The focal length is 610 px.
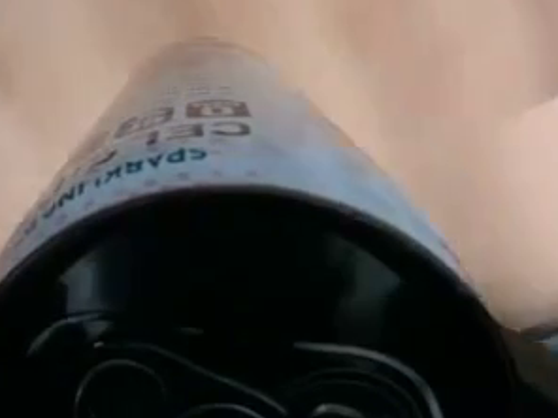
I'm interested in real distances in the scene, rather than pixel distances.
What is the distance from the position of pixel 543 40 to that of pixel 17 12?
225 mm

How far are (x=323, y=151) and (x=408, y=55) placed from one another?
0.205 m

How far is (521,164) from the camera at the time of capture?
305mm

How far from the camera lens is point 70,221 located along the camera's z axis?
6.5cm

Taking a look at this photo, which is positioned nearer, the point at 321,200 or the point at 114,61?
the point at 321,200

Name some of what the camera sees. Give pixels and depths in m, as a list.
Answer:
- grey can [219,204]: 0.067 m

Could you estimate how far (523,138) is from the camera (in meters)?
0.301

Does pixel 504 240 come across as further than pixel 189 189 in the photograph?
Yes

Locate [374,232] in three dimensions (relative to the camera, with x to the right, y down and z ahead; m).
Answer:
(0.010, 0.002, 0.070)

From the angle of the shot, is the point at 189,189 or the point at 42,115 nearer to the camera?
the point at 189,189

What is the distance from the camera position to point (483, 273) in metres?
0.322

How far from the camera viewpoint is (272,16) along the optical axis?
257mm

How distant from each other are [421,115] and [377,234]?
0.745 feet

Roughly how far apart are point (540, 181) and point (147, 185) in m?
0.277

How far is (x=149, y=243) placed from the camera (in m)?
0.066

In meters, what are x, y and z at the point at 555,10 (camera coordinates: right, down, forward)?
(0.114, -0.085, 0.283)

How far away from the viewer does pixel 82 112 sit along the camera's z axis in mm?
253

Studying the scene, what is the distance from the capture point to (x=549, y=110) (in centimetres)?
29.9
